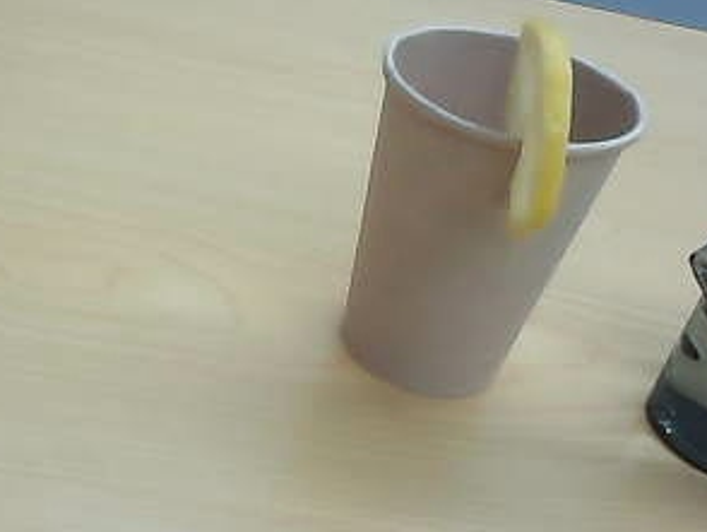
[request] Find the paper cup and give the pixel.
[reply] [474, 215]
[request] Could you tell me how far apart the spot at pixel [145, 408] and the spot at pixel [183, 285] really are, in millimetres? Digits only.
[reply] 64
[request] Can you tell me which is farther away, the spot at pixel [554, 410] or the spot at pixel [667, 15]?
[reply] spot at pixel [667, 15]
